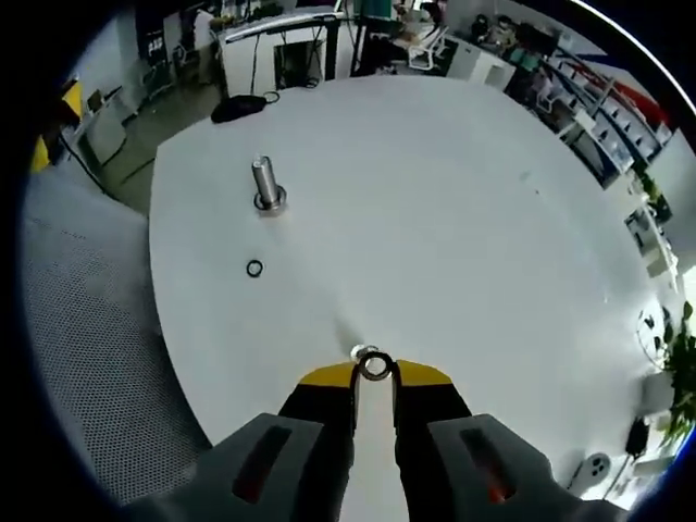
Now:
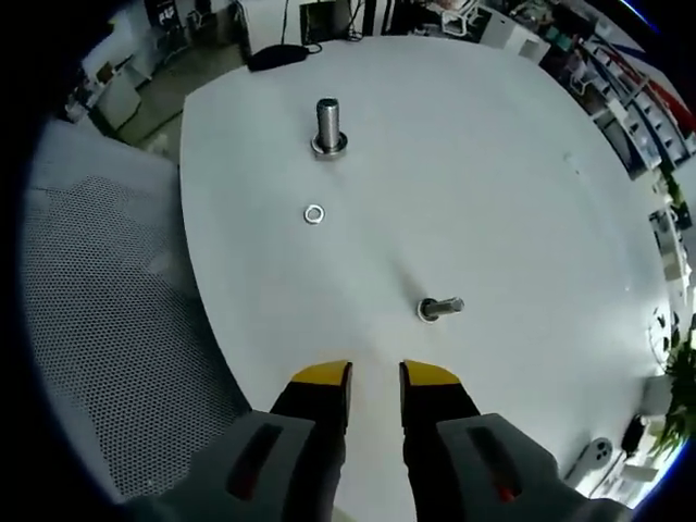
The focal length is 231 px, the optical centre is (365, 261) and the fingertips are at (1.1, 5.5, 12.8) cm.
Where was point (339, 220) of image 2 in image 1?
[279, 272]
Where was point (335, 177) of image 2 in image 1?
[276, 231]
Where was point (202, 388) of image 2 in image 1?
[168, 423]
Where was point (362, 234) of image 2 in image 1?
[298, 286]
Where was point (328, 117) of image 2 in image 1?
[263, 175]
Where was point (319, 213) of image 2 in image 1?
[260, 268]
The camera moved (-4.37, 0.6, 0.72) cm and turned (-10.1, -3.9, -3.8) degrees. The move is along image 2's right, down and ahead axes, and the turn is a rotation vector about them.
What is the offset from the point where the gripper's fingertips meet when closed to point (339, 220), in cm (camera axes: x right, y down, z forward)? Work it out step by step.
In image 1: (279, 272)
Lens distortion: too large to triangulate
Depth by eye ≈ 19.9 cm
Right of the camera = (x - centre x) · depth / focal length = (339 - 365) · 19.9 / 231 = -2.2 cm
Down from the camera = (y - centre y) · depth / focal length = (220 - 261) · 19.9 / 231 = -3.5 cm
From the fingertips = (right, down, depth) - fingertips = (-2.2, -3.5, 19.9) - (1.1, 5.5, 12.8) = (-3.3, -9.0, 7.1) cm
Would closing now pinch that exact spot? no
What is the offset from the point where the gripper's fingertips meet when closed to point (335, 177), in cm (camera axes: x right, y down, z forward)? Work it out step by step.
In image 1: (276, 231)
Lens distortion: too large to triangulate
Depth by eye ≈ 21.1 cm
Right of the camera ≈ -2.9 cm
Down from the camera ≈ -8.1 cm
From the fingertips = (right, down, depth) - fingertips = (-2.9, -8.1, 21.1) - (1.1, 5.5, 12.8) = (-4.0, -13.6, 8.3) cm
Would closing now pinch that exact spot? no
